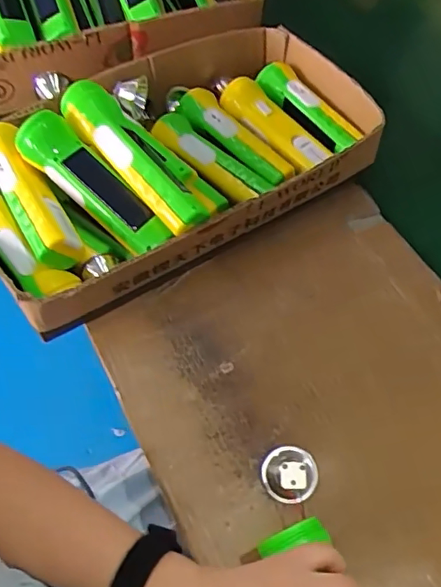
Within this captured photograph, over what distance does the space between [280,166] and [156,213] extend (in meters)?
0.155

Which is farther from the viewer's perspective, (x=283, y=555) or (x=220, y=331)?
(x=220, y=331)

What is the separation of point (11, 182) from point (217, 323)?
230mm

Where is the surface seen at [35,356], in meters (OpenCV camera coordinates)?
(-0.569, 0.194, 1.648)

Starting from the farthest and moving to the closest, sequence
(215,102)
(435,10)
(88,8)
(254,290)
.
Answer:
(435,10)
(88,8)
(215,102)
(254,290)

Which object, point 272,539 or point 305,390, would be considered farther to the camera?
point 305,390

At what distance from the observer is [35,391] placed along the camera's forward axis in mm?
1685

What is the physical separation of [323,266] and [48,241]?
271 millimetres

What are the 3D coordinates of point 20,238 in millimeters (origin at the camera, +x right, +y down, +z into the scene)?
(-180, -50, 484)

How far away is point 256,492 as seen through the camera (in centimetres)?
42.9

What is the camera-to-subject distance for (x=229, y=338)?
1.661 ft

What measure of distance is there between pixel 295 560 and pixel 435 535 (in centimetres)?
14.3

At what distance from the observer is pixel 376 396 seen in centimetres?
47.9

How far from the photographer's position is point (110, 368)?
1.608 feet

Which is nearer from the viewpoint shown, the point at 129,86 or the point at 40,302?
the point at 40,302

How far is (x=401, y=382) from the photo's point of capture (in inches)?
19.13

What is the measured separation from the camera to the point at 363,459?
0.455m

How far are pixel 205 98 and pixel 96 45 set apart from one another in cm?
14.8

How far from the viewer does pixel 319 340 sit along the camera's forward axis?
1.671 ft

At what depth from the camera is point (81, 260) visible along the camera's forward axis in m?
0.491

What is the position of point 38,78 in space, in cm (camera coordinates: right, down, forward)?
(-19.7, -23.2, 58.3)

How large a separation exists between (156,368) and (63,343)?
1197 mm

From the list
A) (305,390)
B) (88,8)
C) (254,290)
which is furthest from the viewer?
(88,8)
